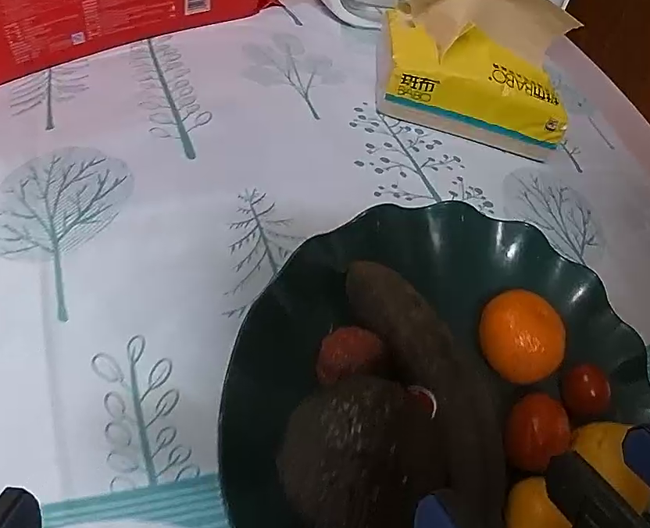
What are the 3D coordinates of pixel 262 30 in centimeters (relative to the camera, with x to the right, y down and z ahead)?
(-4.3, -20.5, 38.1)

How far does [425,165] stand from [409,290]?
12.9 centimetres

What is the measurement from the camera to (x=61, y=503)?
0.161 meters

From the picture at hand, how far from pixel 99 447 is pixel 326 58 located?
32.6cm

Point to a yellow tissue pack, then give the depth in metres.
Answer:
[475,90], 0.302 metres

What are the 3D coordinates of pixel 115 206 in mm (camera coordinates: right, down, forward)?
(-115, -36, 250)

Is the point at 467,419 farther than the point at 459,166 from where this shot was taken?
No

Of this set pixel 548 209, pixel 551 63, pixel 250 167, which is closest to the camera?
pixel 250 167

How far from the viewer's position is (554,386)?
0.230 meters

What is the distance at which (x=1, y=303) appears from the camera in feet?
0.674

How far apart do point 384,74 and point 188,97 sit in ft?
0.447

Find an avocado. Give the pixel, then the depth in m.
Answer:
(350, 458), 0.143 m

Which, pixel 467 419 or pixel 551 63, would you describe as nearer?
pixel 467 419

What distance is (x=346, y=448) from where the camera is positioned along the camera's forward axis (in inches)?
5.70

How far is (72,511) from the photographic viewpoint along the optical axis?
16.0 centimetres

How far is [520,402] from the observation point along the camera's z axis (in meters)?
0.202

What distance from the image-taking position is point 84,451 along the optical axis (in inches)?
6.90

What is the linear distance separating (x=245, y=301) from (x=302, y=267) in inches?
1.38

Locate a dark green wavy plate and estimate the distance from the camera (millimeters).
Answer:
(537, 247), 257 millimeters

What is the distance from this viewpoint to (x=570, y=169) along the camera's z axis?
35.2cm
